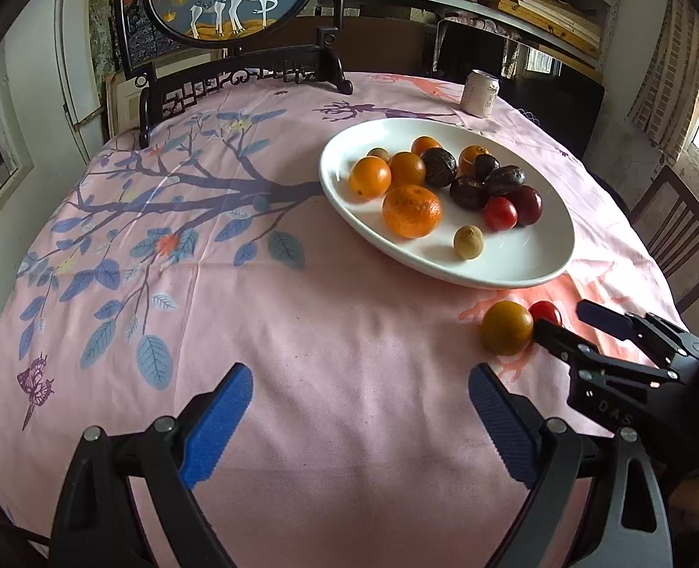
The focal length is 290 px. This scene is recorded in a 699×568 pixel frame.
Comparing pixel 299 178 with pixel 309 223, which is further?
pixel 299 178

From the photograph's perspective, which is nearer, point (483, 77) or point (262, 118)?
point (262, 118)

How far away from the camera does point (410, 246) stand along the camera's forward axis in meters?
0.217

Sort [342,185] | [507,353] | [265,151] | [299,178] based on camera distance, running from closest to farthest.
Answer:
[507,353], [342,185], [299,178], [265,151]

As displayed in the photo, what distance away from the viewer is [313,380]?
0.161 metres

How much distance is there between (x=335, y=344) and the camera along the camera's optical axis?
6.91 inches

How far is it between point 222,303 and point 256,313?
0.027 m

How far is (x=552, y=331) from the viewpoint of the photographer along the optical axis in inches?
5.90

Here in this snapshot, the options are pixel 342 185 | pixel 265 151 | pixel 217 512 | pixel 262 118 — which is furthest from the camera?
pixel 262 118

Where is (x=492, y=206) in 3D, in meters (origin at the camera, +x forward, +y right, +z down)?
(0.223, 0.124, -0.068)

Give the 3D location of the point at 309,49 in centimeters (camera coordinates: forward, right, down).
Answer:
(40.7, -7.9, -43.9)

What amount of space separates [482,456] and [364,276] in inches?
5.71

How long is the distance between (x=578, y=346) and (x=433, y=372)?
0.092m

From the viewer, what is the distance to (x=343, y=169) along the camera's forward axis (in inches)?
10.14

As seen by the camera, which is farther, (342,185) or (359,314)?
(342,185)

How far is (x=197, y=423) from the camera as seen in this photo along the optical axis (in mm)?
72

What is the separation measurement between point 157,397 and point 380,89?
0.599 metres

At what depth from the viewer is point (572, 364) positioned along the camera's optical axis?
12.2 cm

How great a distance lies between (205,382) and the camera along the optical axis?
153mm

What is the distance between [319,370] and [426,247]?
12.3 cm

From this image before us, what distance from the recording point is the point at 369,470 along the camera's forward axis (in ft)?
0.429

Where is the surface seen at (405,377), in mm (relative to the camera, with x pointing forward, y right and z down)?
(165, 33, 56)

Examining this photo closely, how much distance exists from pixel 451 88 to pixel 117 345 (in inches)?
30.35
